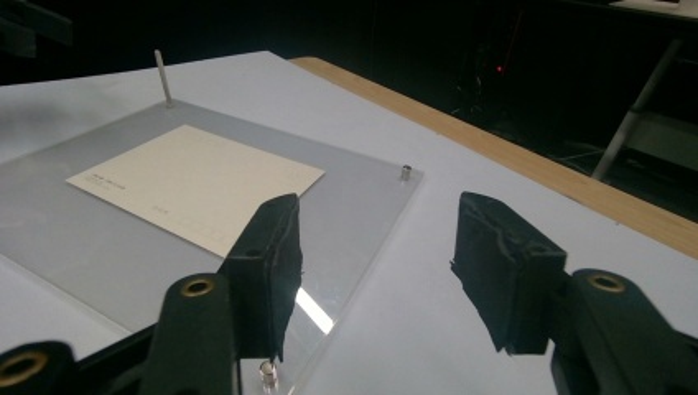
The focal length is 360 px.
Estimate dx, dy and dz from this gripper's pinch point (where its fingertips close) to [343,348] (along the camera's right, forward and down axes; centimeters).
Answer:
(-1.2, 9.1, 8.0)

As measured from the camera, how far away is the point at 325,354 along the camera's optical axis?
0.200 m

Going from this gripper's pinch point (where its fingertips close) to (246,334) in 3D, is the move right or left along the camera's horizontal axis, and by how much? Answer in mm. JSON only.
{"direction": "left", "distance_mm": 29}

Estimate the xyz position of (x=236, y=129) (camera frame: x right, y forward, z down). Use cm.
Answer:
(-12.6, 40.2, -7.6)

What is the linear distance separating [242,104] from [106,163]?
7.07 inches

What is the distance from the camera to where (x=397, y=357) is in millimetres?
202

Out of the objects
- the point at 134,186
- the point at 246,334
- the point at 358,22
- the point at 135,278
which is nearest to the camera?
the point at 246,334

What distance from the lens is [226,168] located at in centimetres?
33.7

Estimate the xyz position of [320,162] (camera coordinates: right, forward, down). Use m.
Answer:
(-0.028, 0.359, -0.035)

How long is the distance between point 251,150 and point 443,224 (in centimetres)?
20.5

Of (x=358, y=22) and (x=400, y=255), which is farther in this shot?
(x=358, y=22)

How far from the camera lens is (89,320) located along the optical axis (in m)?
0.204

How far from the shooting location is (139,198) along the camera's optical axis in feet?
0.964

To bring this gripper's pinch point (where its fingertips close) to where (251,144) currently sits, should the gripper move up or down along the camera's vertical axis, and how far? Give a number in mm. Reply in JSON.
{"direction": "up", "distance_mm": 63}

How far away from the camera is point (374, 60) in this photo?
1595 mm

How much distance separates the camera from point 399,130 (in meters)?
0.428

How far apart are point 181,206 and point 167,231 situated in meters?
0.029

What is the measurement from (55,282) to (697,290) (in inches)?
17.32

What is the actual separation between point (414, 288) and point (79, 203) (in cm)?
26.8

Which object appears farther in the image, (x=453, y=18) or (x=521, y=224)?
(x=453, y=18)

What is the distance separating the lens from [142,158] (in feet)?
1.113

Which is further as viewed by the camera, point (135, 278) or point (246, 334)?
point (135, 278)

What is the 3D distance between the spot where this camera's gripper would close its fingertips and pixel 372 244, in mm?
163

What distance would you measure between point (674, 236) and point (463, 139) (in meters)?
0.233

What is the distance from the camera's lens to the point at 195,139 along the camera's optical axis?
377mm

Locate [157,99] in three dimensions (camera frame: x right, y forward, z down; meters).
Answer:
(-0.242, 0.451, -0.124)

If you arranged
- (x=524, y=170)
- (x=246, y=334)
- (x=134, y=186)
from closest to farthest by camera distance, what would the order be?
(x=246, y=334) → (x=134, y=186) → (x=524, y=170)
